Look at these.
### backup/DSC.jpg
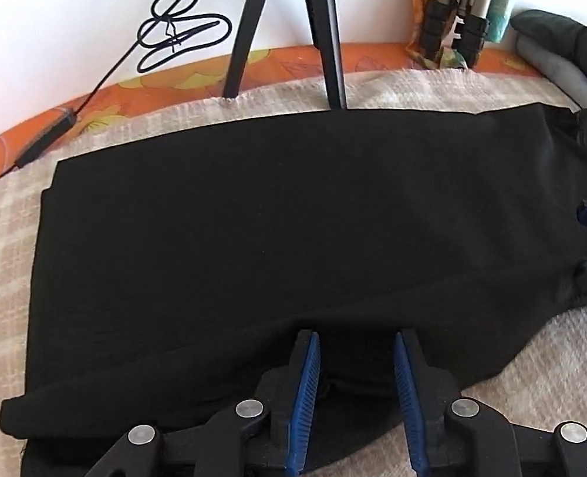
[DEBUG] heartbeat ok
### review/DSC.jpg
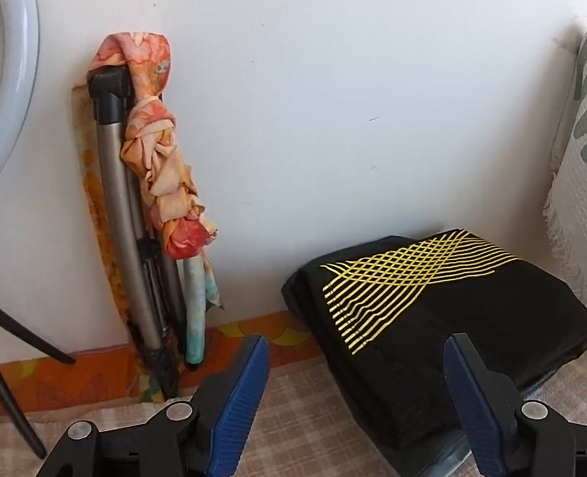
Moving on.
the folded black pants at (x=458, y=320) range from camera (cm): 30.5
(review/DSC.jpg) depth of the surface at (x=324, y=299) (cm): 31.8
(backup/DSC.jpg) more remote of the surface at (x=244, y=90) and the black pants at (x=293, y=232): surface at (x=244, y=90)
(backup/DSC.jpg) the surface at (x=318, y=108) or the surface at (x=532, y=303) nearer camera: surface at (x=532, y=303)
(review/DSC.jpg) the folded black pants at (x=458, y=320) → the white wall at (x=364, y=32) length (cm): 28.6
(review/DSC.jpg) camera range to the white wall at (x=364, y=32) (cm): 29.3
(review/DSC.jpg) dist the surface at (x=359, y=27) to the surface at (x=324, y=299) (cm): 25.3
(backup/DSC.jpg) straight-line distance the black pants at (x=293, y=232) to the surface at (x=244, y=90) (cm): 17.1
